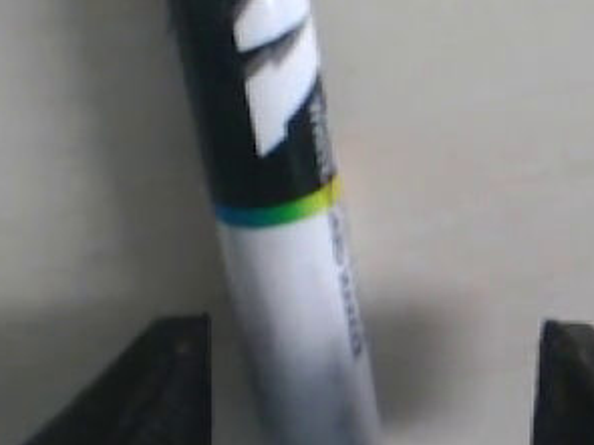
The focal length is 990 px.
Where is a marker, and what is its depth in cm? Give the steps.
Location: (307, 357)
Opposite edges: (208, 183), (333, 156)
Span in the image = √((333 − 208)² + (183 − 156)²) = 128 px
Real span ≈ 1.4 cm
Distance = focal length × real span ÷ span in the image = 990 × 1.4 ÷ 128 = 10.8 cm
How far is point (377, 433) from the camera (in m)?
0.126
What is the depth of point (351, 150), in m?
0.121
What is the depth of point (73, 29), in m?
0.115
